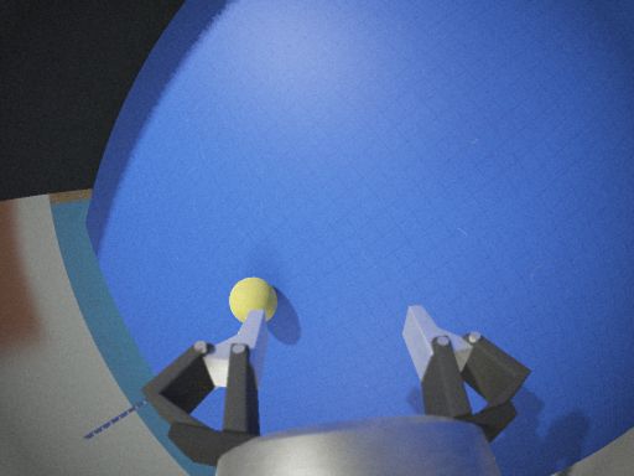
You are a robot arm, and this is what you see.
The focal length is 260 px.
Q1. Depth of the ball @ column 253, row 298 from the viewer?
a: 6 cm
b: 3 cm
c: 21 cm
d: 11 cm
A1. c

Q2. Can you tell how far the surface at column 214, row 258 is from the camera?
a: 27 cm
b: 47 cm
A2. a

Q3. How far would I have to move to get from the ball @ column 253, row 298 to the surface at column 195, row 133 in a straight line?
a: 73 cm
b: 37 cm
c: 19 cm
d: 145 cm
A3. c

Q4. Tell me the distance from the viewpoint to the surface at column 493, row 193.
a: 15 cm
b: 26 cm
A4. a

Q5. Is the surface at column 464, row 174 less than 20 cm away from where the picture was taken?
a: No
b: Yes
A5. b

